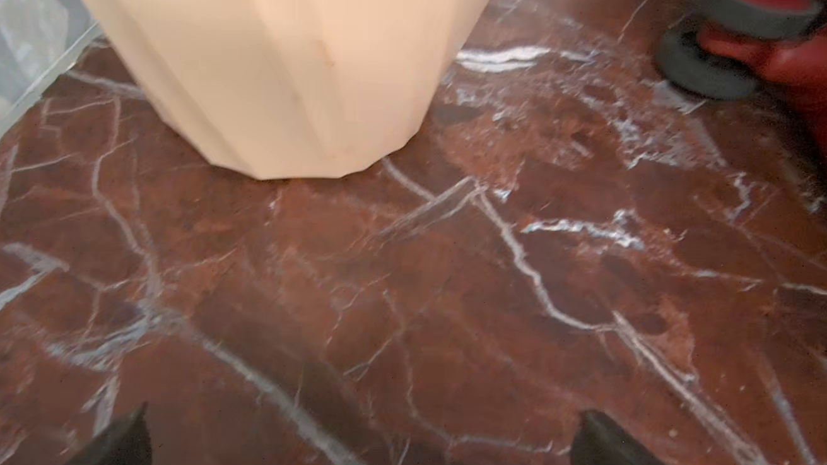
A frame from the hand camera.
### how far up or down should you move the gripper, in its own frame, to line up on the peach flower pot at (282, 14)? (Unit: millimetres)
up: 77 mm

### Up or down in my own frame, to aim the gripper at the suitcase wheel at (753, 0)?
up

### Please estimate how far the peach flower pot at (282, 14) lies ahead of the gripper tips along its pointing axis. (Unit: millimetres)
56 mm

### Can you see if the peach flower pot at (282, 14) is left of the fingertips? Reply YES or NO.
YES

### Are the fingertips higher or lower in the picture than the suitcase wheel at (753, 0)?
lower

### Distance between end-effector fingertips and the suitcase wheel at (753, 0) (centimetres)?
27.8 cm

